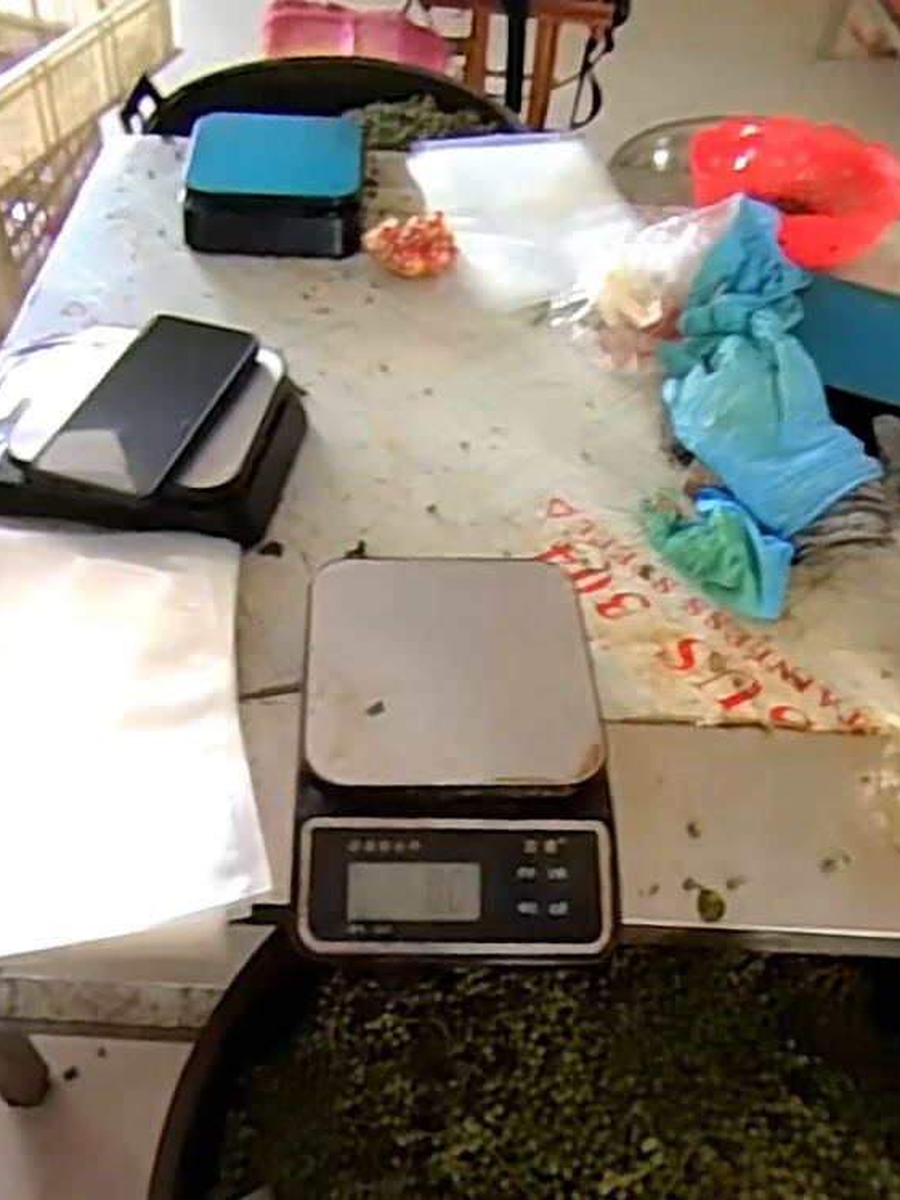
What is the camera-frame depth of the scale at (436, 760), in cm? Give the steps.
Edges: (454, 559), (454, 960)
Real span across the line of sight ~ 20.3 cm
Apparent span = 960 - 559 = 401 px
Focal length ~ 1020 px
Distance = focal length * real span / apparent span = 1020 * 20.3 / 401 = 51.6 cm
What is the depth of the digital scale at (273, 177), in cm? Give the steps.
Edges: (183, 185), (362, 185)
Real span across the line of sight ~ 15.7 cm
Apparent span = 362 - 183 = 179 px
Distance = focal length * real span / apparent span = 1020 * 15.7 / 179 = 89.5 cm
